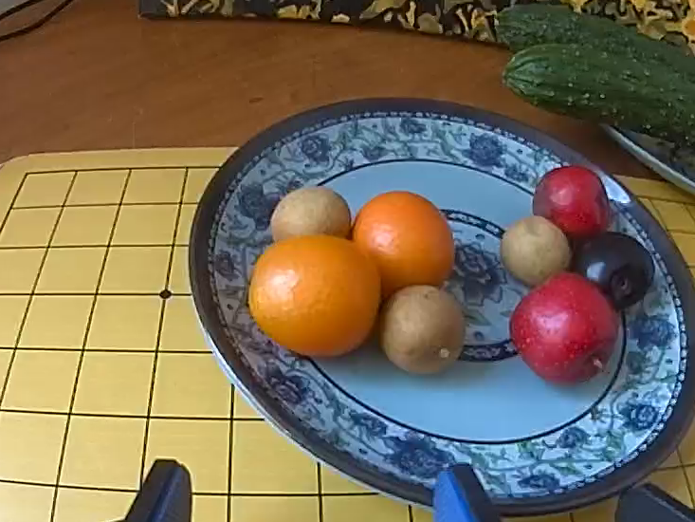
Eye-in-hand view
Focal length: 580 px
Query: How wide do my fingers need to spread to hold the tan round fruit near (425, 317)?
[1] 7 centimetres
[2] 2 centimetres
[3] 4 centimetres
Result: 2
Query: distance the blue-patterned plate near (546, 446) and the tan round fruit near (425, 317)
[1] 3 centimetres
[2] 5 centimetres
Result: 2
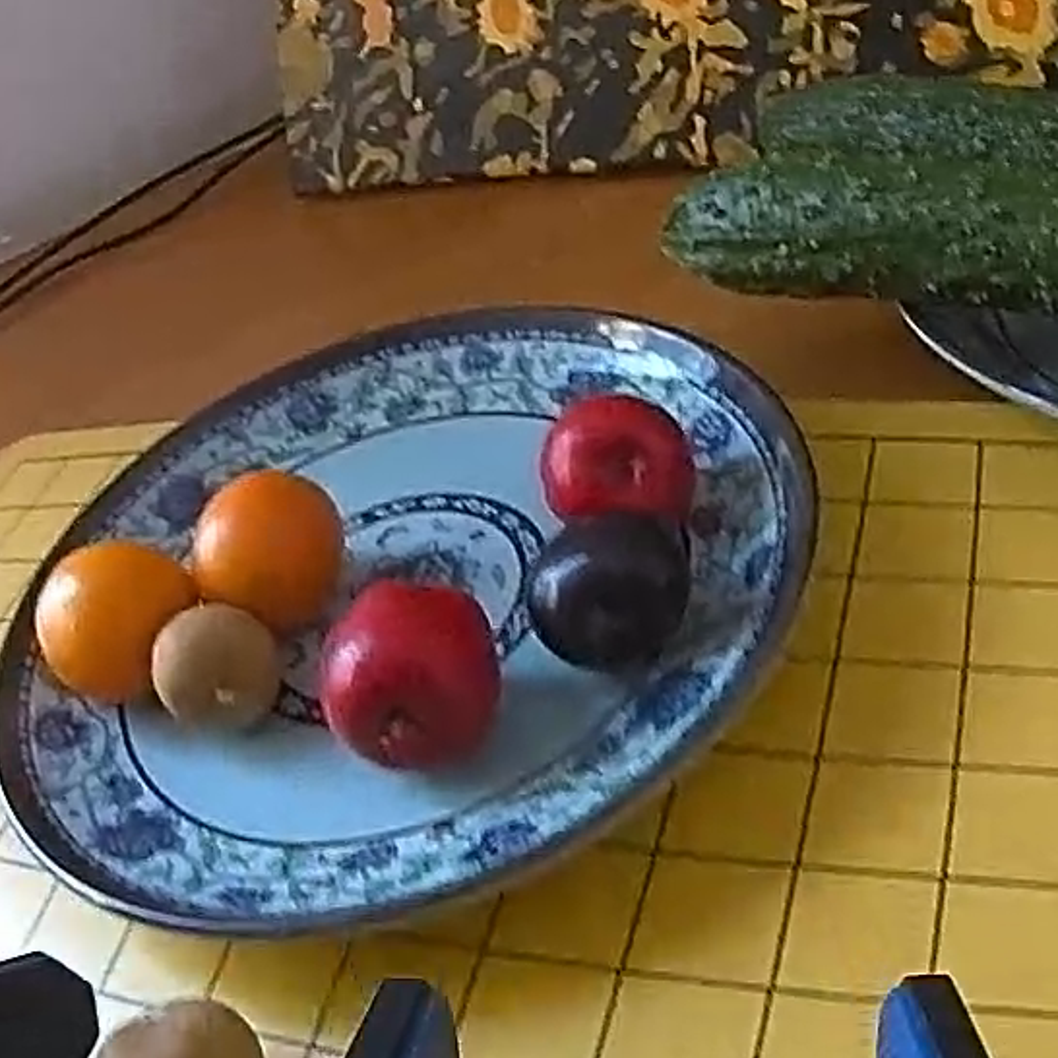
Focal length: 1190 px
Query: How wide do my fingers need to spread to hold the dark round fruit near (611, 584)?
[1] 4 centimetres
[2] 3 centimetres
Result: 2
Query: distance the dark round fruit near (611, 584) and the blue-patterned plate near (245, 838)
[1] 45 centimetres
[2] 14 centimetres
[3] 25 centimetres
[4] 8 centimetres
Result: 4
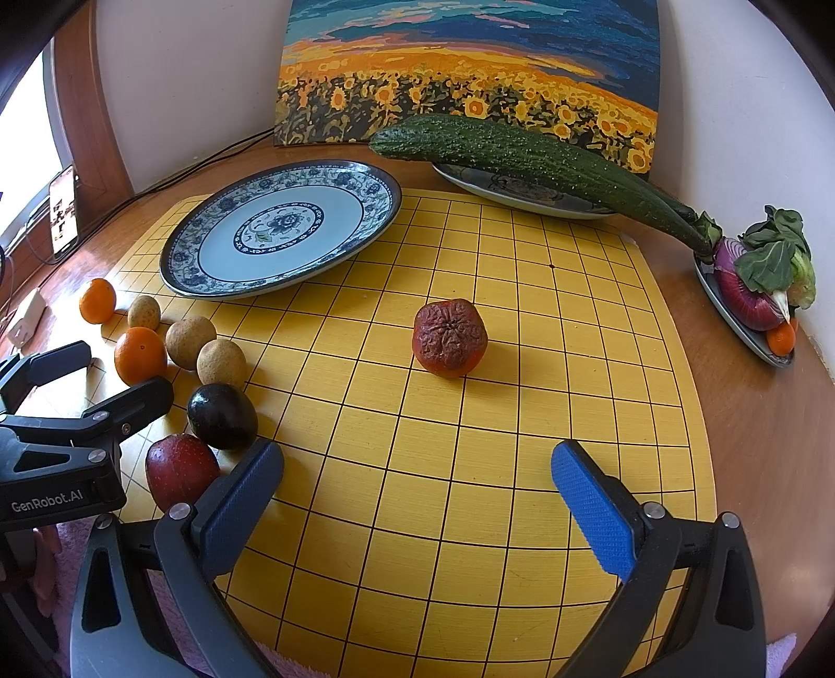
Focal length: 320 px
Query: How wide do my fingers need to spread to hold the red fruit near (450, 335)?
[1] 11 centimetres
[2] 4 centimetres
[3] 7 centimetres
[4] 3 centimetres
Result: 4
Query: distance the yellow gridded board near (418, 535) and the red fruit near (450, 335)
[1] 3 centimetres
[2] 7 centimetres
[3] 4 centimetres
Result: 2
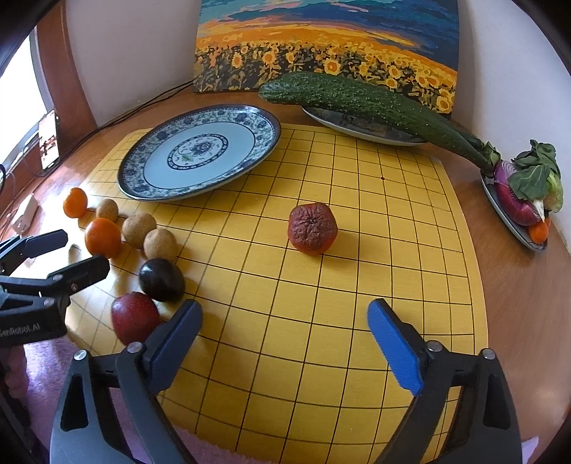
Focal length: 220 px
Query: distance the yellow gridded board near (284, 376) and the round blue-and-white patterned ceramic plate near (201, 149)
[1] 12 centimetres
[2] 21 centimetres
[3] 6 centimetres
Result: 2
